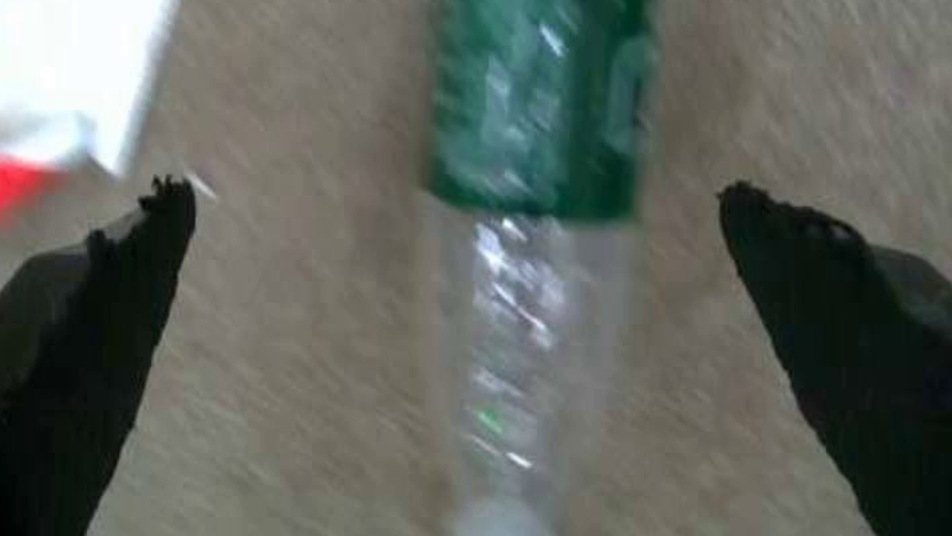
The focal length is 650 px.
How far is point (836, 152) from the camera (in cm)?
19.5
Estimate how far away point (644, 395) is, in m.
0.206
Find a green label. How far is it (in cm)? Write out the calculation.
Position in the image: (544, 47)
Endpoints: (435, 60), (649, 72)
Span in the image = √((649 − 435)² + (72 − 60)²) = 214 px
True span ≈ 5.3 cm
Distance from the camera = focal length × true span ÷ span in the image = 650 × 5.3 ÷ 214 = 16.1 cm
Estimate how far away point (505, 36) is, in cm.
15.1
